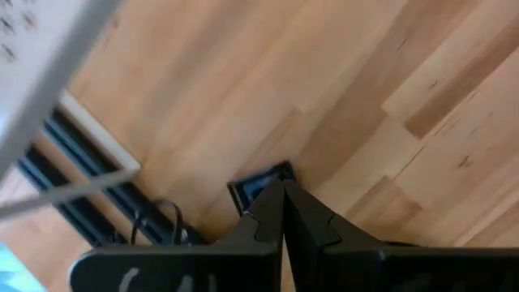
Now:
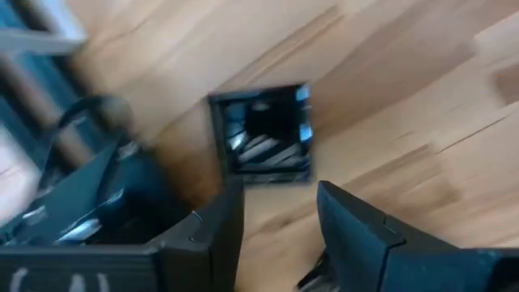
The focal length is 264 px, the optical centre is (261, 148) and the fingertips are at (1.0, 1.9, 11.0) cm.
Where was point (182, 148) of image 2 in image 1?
[217, 224]
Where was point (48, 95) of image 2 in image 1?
[121, 210]
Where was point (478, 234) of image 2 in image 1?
[446, 232]
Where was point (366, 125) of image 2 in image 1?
[338, 176]
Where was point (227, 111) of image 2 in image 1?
[243, 190]
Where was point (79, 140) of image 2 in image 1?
[149, 236]
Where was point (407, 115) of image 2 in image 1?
[362, 162]
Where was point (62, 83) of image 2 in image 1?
[129, 200]
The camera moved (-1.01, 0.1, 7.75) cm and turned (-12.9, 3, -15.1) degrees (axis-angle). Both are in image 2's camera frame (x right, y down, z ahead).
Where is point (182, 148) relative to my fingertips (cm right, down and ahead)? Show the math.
In image 1: (217, 224)
Lens distortion: small, but the point shifts too little to triangulate reliably
Estimated depth ≈ 19.1 cm
Right of the camera = (x - centre x) · depth / focal length = (182 - 261) · 19.1 / 264 = -5.7 cm
Down from the camera = (y - centre y) · depth / focal length = (148 - 148) · 19.1 / 264 = 0.0 cm
Offset = (right, down, depth) - fingertips = (-5.7, 0.0, 19.1) - (1.0, 1.9, 11.0) = (-6.7, -1.9, 8.1) cm
If I closed now, would that point be between the fingertips? no
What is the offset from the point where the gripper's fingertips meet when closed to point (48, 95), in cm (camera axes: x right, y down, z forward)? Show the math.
In image 1: (121, 210)
Lens distortion: small
With the camera's turn undone = (121, 210) rotated by (12.9, -3, 15.1) degrees = (101, 110)
Disparity in x = 101 - 48 = 53 px
Pixels from centre = 101 - 261 = -160 px
Depth = (focal length · move right - pixels from centre · move ahead) / disparity = (264 · (-1.01) - (-160) · 7.75) / 53 = (-266.64 - (-1240)) / 53 = 973.36 / 53 = 18.4 cm
Right of the camera ≈ -15.1 cm
Down from the camera ≈ -3.7 cm
Offset = (right, down, depth) - fingertips = (-15.1, -3.7, 18.4) - (1.0, 1.9, 11.0) = (-16.1, -5.6, 7.4) cm
If I closed now, would that point be between the fingertips? no
